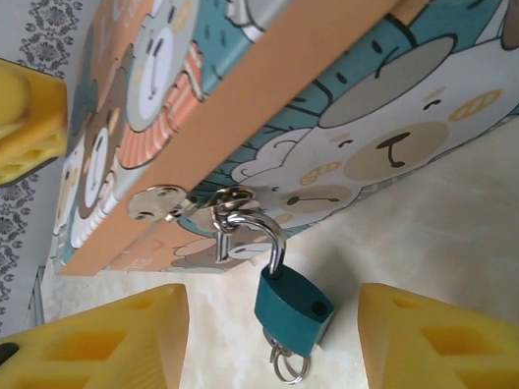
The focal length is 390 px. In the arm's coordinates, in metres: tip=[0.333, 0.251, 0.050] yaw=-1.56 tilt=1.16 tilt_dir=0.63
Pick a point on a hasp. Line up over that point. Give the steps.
Hasp: pixel (168, 202)
Spot straight below the gripper: (376, 304)
Gap right in the picture ≈ -0.015 m
Gap up in the picture ≈ 0.025 m
Picture right, in the arm's axes = (cos(yaw), sin(yaw)) = (cos(-1.56), sin(-1.56)) = (0.011, -1.000)
Picture up, in the arm's axes = (-sin(yaw), cos(yaw)) = (1.000, 0.011)
Move = gap right * picture right + gap up * picture up = -0.015 * (0.011, -1.000) + 0.025 * (1.000, 0.011) = (0.025, 0.015) m
Target = tip + move = (0.333, 0.251) + (0.025, 0.015) = (0.358, 0.266) m
Distance to move = sqrt(0.025^2 + 0.015^2) = 0.029 m
Already lined up (within 0.02 m)? 0.029 >= 0.02, so no
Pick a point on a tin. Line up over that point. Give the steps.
Tin: pixel (389, 65)
Spot straight below the gripper: (376, 304)
Gap right in the picture ≈ 0.046 m
Gap up in the picture ≈ 0.040 m
Picture right, in the arm's axes = (cos(yaw), sin(yaw)) = (cos(-1.56), sin(-1.56)) = (0.011, -1.000)
Picture up, in the arm's axes = (-sin(yaw), cos(yaw)) = (1.000, 0.011)
Move = gap right * picture right + gap up * picture up = 0.046 * (0.011, -1.000) + 0.040 * (1.000, 0.011) = (0.041, -0.046) m
Target = tip + move = (0.333, 0.251) + (0.041, -0.046) = (0.374, 0.205) m
Distance to move = sqrt(0.041^2 + (-0.046)^2) = 0.062 m
Already lined up (within 0.02 m)? 0.062 >= 0.02, so no
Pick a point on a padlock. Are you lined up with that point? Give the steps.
Padlock: pixel (296, 310)
Spot straight below the gripper: (376, 304)
Gap right in the picture ≈ -0.014 m
Gap up in the picture ≈ -0.001 m
Picture right, in the arm's axes = (cos(yaw), sin(yaw)) = (cos(-1.56), sin(-1.56)) = (0.011, -1.000)
Picture up, in the arm's axes = (-sin(yaw), cos(yaw)) = (1.000, 0.011)
Move = gap right * picture right + gap up * picture up = -0.014 * (0.011, -1.000) + (-0.001) * (1.000, 0.011) = (-0.001, 0.014) m
Target = tip + move = (0.333, 0.251) + (-0.001, 0.014) = (0.332, 0.265) m
Distance to move = sqrt((-0.001)^2 + 0.014^2) = 0.014 m
Lined up (within 0.02 m)? 0.014 < 0.02, so yes
